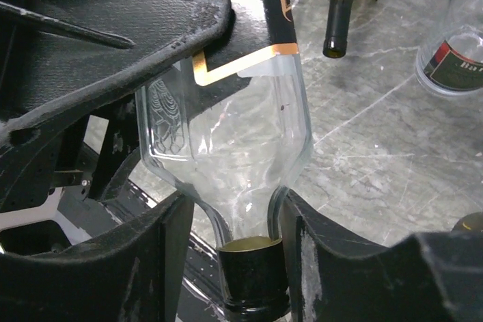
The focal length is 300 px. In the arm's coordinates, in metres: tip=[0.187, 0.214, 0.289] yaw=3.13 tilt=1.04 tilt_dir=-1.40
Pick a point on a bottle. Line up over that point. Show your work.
Bottle: at (477, 44)
Where the gripper would land: (236, 193)
Error right in the image ≈ 0.174 m
Error up in the image ≈ 0.135 m
Image right, in the arm's axes = (cos(yaw), sin(yaw)) = (cos(3.13), sin(3.13)) = (-1.000, 0.012)
Image up, in the arm's axes = (-sin(yaw), cos(yaw)) = (-0.012, -1.000)
Move = error right · image right + error up · image up = 0.174 · (-1.000, 0.012) + 0.135 · (-0.012, -1.000) = (-0.176, -0.133) m
Goal = tip + move = (0.187, 0.214) + (-0.176, -0.133) = (0.011, 0.081) m
Length of the move = √((-0.176)² + (-0.133)²) = 0.221 m
Lined up before the move (within 0.02 m)? 0.221 ≥ 0.02, so no
